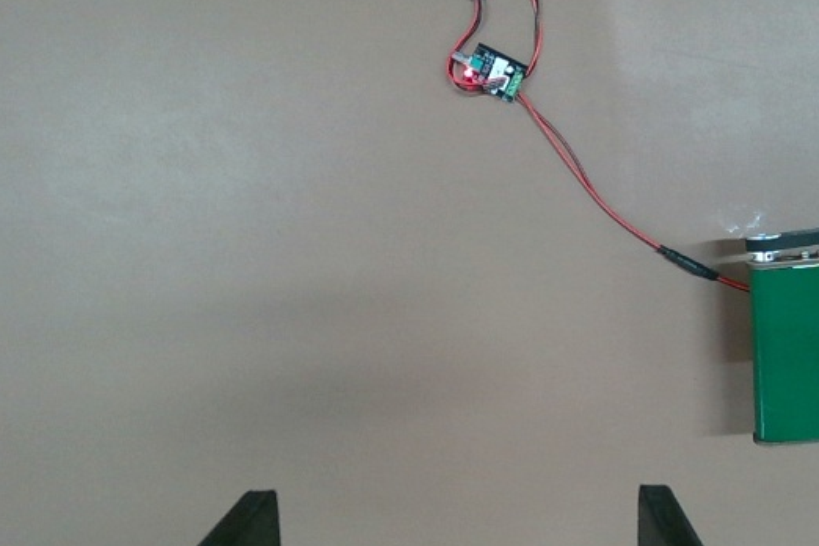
how much to move the arm left or right and up or down so it lines up with the small circuit board @ 504,72
Report lengths in mm.
=> 13 mm to the right, then 204 mm up
